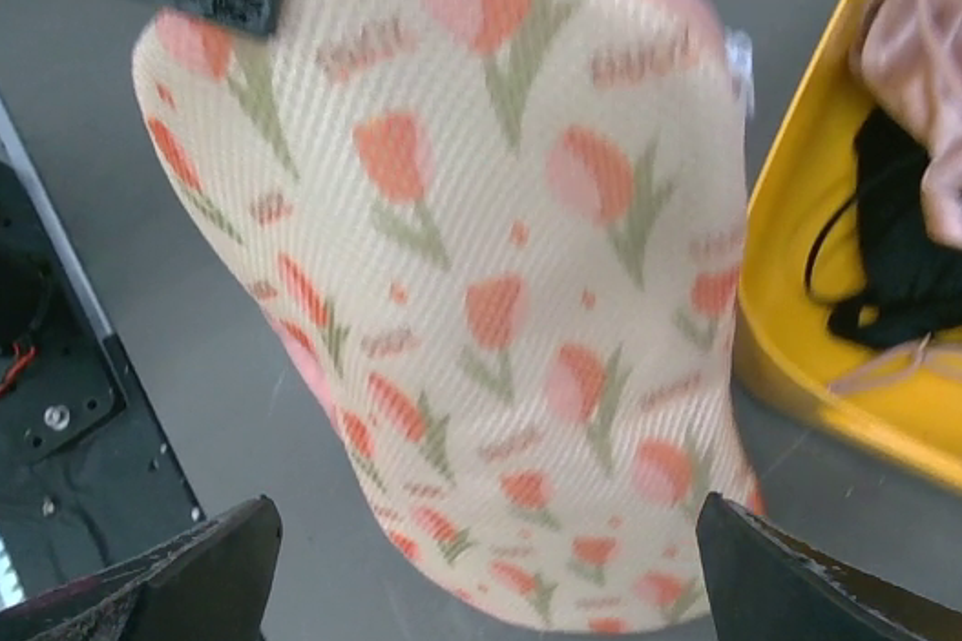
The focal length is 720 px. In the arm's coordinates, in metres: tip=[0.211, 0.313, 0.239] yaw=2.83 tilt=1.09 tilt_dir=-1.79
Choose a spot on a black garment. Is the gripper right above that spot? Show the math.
Black garment: pixel (926, 289)
Spot straight below the gripper: (541, 539)
Gap right in the image: about 0.173 m
Gap up in the image: about 0.118 m
Image right, in the arm's axes = (cos(yaw), sin(yaw)) = (cos(2.83), sin(2.83)) = (-0.952, 0.307)
Image up, in the arm's axes = (-sin(yaw), cos(yaw)) = (-0.307, -0.952)
Move = gap right * image right + gap up * image up = 0.173 * (-0.952, 0.307) + 0.118 * (-0.307, -0.952) = (-0.201, -0.059) m
Goal = tip + move = (0.211, 0.313) + (-0.201, -0.059) = (0.010, 0.254) m
Length of the move = sqrt((-0.201)^2 + (-0.059)^2) = 0.209 m
Lined up (within 0.02 m)? 0.209 >= 0.02, so no
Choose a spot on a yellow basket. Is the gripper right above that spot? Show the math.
Yellow basket: pixel (933, 422)
Spot straight below the gripper: (541, 539)
Gap right in the image: about 0.181 m
Gap up in the image: about 0.060 m
Image right, in the arm's axes = (cos(yaw), sin(yaw)) = (cos(2.83), sin(2.83)) = (-0.952, 0.307)
Image up, in the arm's axes = (-sin(yaw), cos(yaw)) = (-0.307, -0.952)
Move = gap right * image right + gap up * image up = 0.181 * (-0.952, 0.307) + 0.060 * (-0.307, -0.952) = (-0.191, -0.002) m
Goal = tip + move = (0.211, 0.313) + (-0.191, -0.002) = (0.020, 0.311) m
Length of the move = sqrt((-0.191)^2 + (-0.002)^2) = 0.191 m
Lined up (within 0.02 m)? 0.191 >= 0.02, so no
